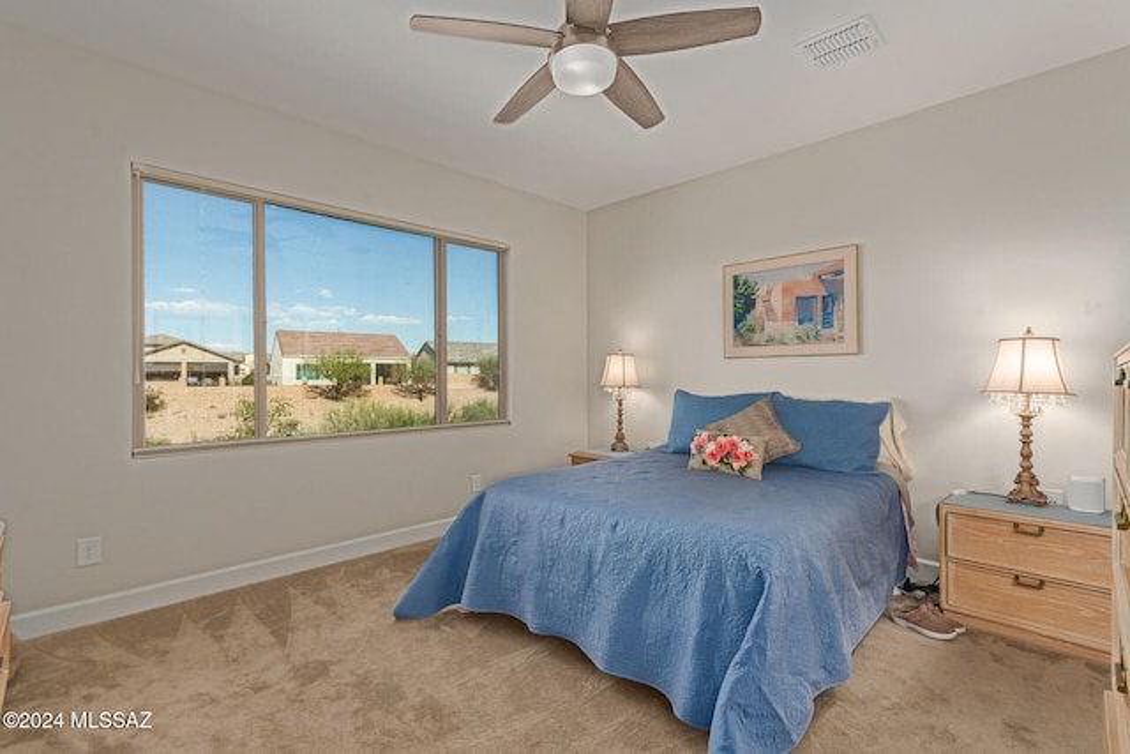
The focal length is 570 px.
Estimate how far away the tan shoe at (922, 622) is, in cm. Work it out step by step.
Opposite edges: (893, 609), (957, 637)
Real size parallel to the image plane ~ 31.2 cm
Size in pixels = sqrt((957 - 893)**2 + (637 - 609)**2) = 70 px
Distance from the camera = focal length * real size / size in pixels = 570 * 31.2 / 70 = 254.1 cm
